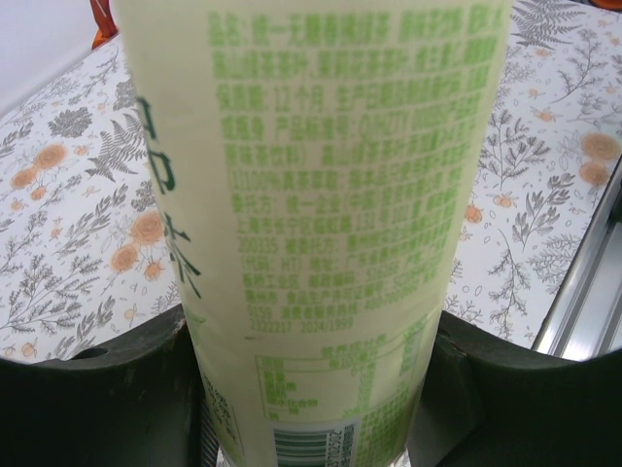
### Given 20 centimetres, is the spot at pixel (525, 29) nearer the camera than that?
no

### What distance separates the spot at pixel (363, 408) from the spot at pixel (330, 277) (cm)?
3.4

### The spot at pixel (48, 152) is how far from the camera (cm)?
49.1

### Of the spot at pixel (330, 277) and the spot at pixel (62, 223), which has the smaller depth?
spot at pixel (330, 277)

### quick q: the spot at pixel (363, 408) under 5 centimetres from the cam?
no

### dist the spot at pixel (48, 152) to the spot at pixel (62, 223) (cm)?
12.4

